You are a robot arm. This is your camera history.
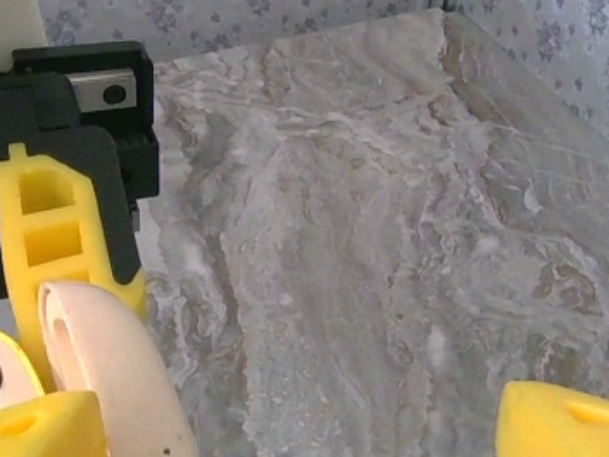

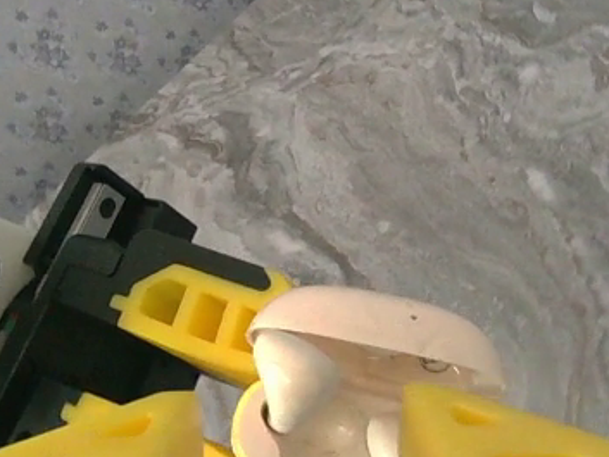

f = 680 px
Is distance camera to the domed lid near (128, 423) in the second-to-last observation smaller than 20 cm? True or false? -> true
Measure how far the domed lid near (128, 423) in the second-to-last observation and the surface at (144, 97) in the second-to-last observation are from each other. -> 9.9 cm
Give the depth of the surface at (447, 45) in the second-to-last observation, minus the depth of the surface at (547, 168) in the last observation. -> 28.6 cm
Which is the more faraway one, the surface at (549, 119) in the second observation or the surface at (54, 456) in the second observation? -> the surface at (549, 119) in the second observation
